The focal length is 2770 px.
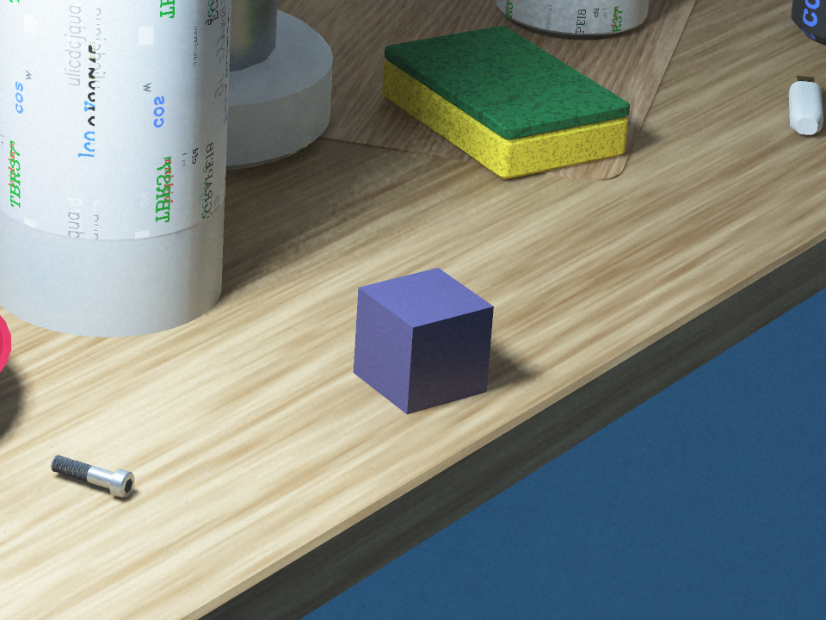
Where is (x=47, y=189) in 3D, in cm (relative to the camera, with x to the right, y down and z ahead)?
(-13.2, -4.3, 100.0)

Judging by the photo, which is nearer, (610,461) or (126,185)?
(126,185)

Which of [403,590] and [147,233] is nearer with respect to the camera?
[147,233]

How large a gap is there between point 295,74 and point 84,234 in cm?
19.0

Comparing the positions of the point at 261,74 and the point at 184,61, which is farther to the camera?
the point at 261,74

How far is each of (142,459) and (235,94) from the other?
24.2 centimetres

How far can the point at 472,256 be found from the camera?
3.620 feet

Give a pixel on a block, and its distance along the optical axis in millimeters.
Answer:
(422,340), 975 millimeters

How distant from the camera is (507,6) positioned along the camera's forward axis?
1.324 meters

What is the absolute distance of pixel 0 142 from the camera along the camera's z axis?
39.76 inches

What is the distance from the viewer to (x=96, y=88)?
0.978 m

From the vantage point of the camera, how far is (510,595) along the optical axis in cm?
260.8

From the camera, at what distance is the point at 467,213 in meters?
1.139

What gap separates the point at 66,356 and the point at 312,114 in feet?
0.690

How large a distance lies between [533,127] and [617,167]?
47mm

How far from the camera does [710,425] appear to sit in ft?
9.589

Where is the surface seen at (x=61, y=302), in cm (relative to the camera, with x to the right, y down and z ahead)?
(-12.9, -0.3, 101.9)

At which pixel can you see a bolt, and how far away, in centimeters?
(95, 475), 92.3 centimeters

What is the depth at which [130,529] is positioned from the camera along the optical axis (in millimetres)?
906
